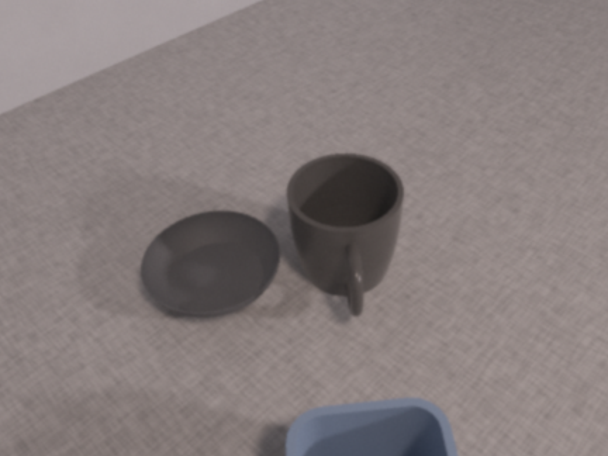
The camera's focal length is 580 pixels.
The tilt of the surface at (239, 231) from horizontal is 51 degrees.
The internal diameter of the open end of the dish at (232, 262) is 11 cm.
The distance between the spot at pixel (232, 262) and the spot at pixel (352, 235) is 14 cm.
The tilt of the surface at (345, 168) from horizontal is 89 degrees.
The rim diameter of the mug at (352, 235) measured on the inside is 8 cm.
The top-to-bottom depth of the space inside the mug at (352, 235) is 9 cm.
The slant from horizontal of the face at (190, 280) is 0 degrees.
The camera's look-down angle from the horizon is 45 degrees.
